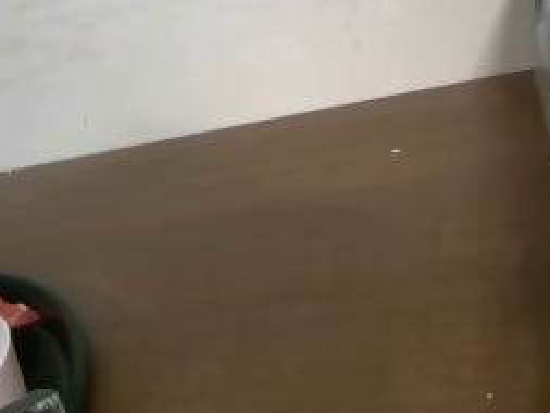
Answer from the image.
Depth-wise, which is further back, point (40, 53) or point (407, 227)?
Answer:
Point (40, 53)
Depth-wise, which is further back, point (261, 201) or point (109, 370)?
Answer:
Point (261, 201)
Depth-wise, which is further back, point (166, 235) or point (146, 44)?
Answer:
Point (146, 44)
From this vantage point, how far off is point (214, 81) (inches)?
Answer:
25.1 inches
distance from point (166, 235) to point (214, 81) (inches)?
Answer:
6.9 inches
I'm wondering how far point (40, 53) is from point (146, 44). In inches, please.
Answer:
3.8 inches
